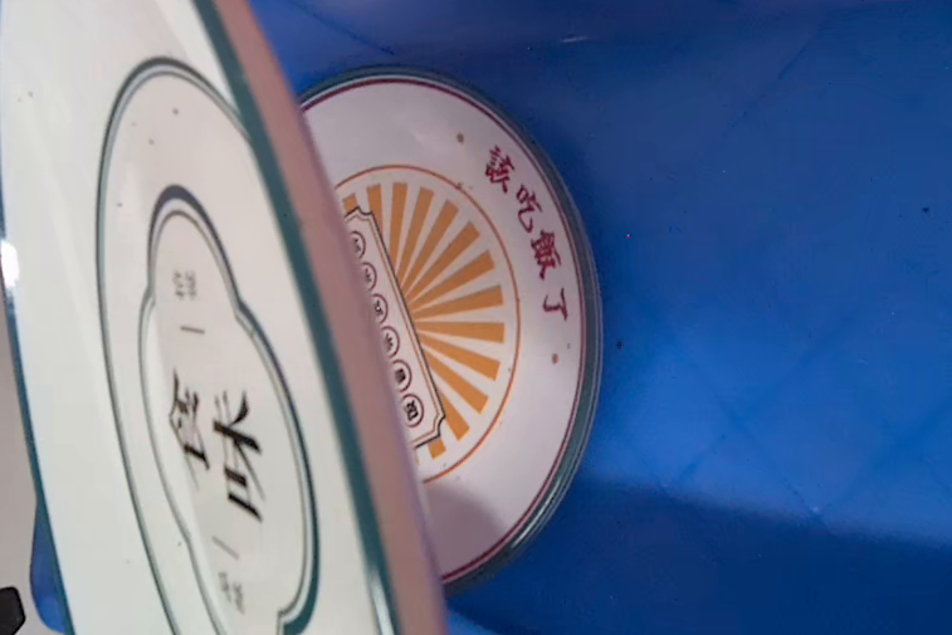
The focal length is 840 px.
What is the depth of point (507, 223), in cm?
32.5
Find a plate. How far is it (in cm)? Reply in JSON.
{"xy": [465, 240], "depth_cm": 33.6}
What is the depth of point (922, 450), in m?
0.26
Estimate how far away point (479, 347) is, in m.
0.33
